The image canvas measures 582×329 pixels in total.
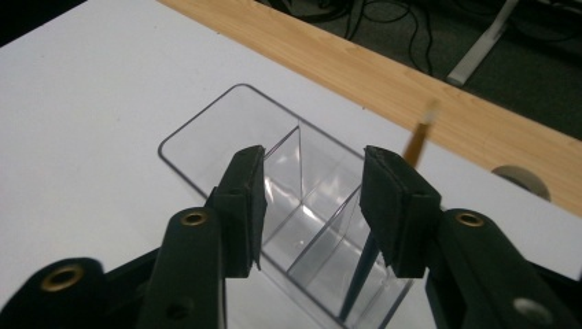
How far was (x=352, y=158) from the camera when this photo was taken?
144 mm

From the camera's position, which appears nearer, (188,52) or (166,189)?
(166,189)

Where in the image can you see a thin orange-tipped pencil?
(363, 272)

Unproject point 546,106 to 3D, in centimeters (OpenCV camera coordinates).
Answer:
(102.5, -23.3, 118.3)

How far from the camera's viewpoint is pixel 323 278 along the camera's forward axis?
20.4 cm

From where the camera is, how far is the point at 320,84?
1.095 ft

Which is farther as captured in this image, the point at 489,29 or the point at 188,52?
the point at 489,29

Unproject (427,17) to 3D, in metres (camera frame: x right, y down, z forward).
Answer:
(0.699, -0.752, 1.511)

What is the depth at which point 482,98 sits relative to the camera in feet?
4.007

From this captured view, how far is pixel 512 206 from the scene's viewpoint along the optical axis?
8.92 inches

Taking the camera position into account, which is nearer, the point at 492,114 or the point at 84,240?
the point at 84,240

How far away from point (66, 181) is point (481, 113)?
399 millimetres

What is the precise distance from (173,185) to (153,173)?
0.080 feet

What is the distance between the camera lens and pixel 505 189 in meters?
0.234

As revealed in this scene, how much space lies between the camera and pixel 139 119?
29.3 centimetres

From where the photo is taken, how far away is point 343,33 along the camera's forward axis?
4.815 ft

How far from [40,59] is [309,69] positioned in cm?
31.7

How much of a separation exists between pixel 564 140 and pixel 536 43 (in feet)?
4.937
